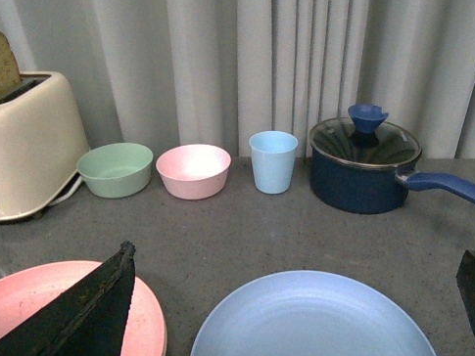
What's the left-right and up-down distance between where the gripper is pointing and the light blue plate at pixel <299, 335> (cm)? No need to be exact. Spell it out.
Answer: right three centimetres / down twenty-seven centimetres
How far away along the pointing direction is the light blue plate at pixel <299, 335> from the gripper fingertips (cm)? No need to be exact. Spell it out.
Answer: eighteen centimetres
